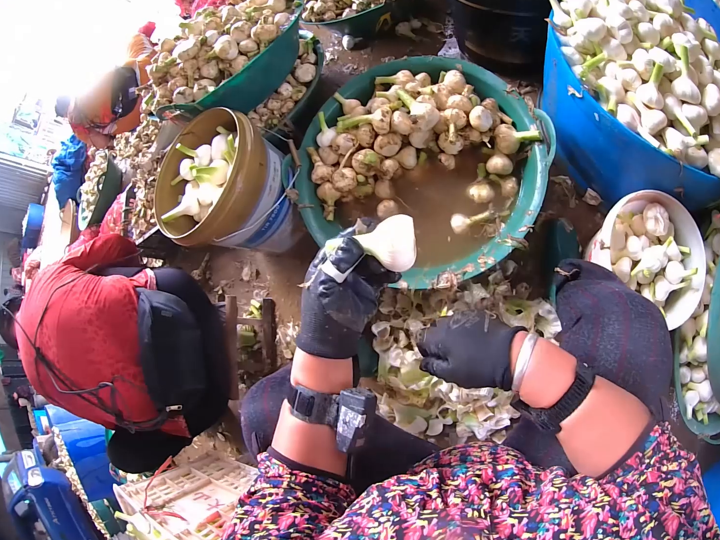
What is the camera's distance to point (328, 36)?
0.93 meters

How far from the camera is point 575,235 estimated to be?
56.0 cm

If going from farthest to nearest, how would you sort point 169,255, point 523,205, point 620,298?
1. point 169,255
2. point 523,205
3. point 620,298

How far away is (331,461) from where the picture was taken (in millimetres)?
279

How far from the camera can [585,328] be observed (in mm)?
268

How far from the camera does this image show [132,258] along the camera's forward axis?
72.2cm

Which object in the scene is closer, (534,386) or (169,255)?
(534,386)

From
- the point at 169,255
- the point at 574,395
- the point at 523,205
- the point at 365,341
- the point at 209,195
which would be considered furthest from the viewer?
the point at 169,255

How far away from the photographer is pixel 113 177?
1209 mm

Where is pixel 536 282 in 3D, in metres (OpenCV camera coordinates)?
(0.405, 0.028, 0.609)

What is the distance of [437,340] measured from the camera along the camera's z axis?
27.7 cm

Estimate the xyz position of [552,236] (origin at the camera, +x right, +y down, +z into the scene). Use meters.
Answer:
(0.439, -0.077, 0.586)

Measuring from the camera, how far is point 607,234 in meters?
0.39

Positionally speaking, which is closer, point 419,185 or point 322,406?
point 322,406

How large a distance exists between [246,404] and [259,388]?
3.1 centimetres

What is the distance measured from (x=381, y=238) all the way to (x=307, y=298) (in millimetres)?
96

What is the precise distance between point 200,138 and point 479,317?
708 millimetres

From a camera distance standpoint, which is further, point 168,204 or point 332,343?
point 168,204

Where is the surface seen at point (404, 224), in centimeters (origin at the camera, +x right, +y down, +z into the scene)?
(4.1, -4.3, 28.0)

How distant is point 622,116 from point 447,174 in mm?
398

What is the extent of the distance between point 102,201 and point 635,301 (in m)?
1.93

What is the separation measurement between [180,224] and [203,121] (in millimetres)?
247

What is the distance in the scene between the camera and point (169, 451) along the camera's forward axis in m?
0.67
